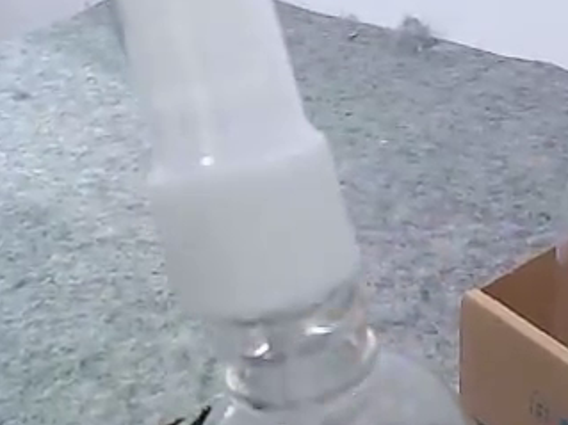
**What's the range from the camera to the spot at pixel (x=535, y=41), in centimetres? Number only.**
52.0

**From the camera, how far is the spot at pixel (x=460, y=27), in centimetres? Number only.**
56.1

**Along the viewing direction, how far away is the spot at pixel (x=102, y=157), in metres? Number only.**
0.485

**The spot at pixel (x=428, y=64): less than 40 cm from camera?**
no

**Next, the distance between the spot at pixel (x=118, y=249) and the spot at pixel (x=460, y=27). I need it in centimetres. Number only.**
29.7

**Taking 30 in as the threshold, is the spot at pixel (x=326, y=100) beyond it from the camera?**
no

